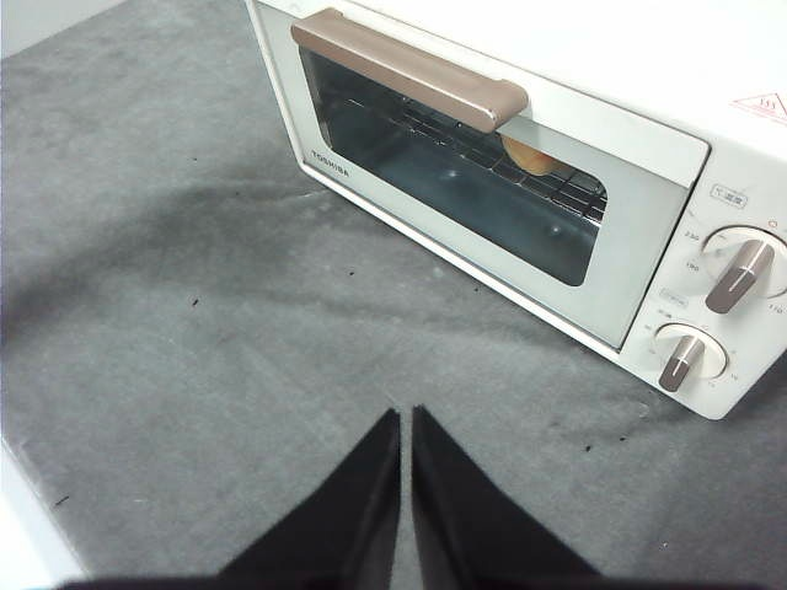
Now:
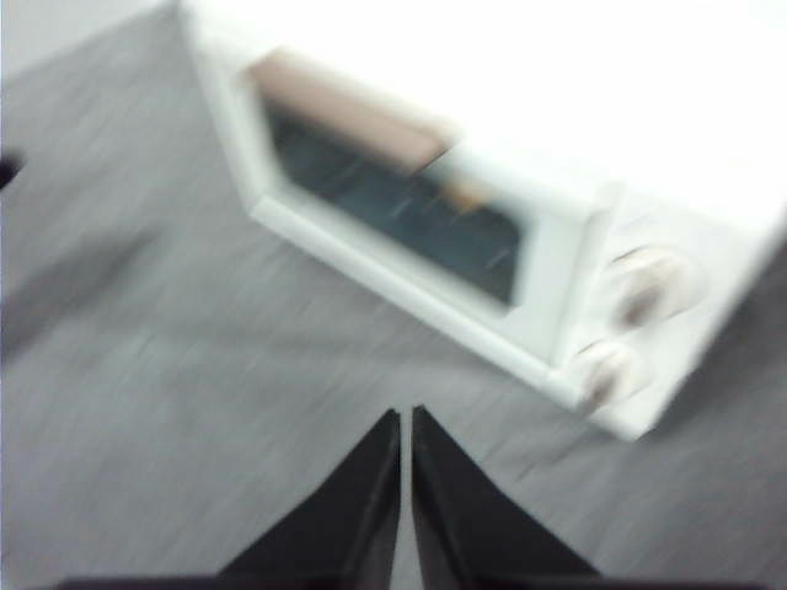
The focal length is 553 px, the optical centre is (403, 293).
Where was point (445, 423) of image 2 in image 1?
[501, 395]
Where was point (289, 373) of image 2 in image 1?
[338, 336]
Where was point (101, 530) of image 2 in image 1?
[152, 487]
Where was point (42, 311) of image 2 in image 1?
[90, 265]
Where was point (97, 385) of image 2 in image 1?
[146, 341]
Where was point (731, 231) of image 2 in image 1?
out of view
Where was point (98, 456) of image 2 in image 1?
[149, 413]
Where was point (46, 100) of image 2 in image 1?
[89, 48]
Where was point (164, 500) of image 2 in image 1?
[214, 460]
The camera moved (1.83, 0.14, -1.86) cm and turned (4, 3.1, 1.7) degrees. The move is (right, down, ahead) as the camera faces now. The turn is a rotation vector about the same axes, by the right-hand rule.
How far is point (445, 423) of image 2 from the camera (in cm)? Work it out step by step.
In image 1: (501, 395)
Lens distortion: small
With the camera's turn undone = (501, 395) rotated by (-4, -3.1, -1.7) degrees = (475, 432)
Shift in x = 475 − 445 = 30 px
Pixels from centre = 475 − 403 = 72 px
Depth = (focal length × move right − pixels from centre × move ahead) / shift = (553 × 1.83 − 72 × (-1.86)) / 30 = (1011.99 − (-133.92)) / 30 = 1145.91 / 30 = 38.2 cm
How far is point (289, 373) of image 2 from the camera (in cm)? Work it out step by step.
In image 1: (338, 336)
Lens distortion: small
With the camera's turn undone = (338, 336) rotated by (-4, -3.1, -1.7) degrees = (309, 378)
Shift in x = 309 − 289 = 20 px
Pixels from centre = 309 − 403 = -94 px
Depth = (focal length × move right − pixels from centre × move ahead) / shift = (553 × 1.83 − (-94) × (-1.86)) / 20 = (1011.99 − 174.84) / 20 = 837.15 / 20 = 41.9 cm
